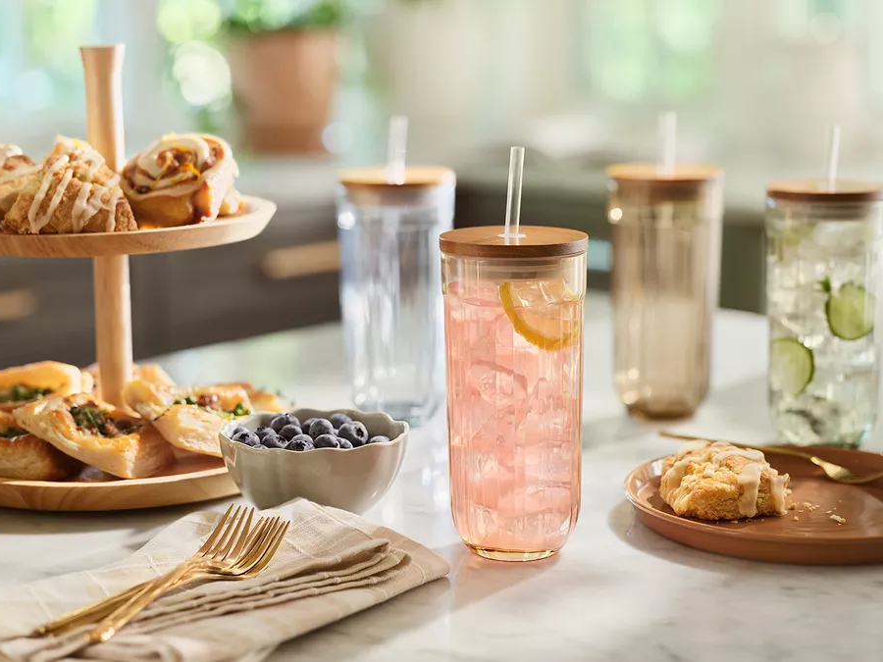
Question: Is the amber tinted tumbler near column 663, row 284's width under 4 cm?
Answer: no

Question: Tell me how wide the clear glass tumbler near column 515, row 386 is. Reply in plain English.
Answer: I'd put it at 7 cm.

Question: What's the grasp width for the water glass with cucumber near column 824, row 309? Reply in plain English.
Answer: That'd be about 7 cm.

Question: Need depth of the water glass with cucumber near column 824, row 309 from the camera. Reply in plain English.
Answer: It's 126 cm away.

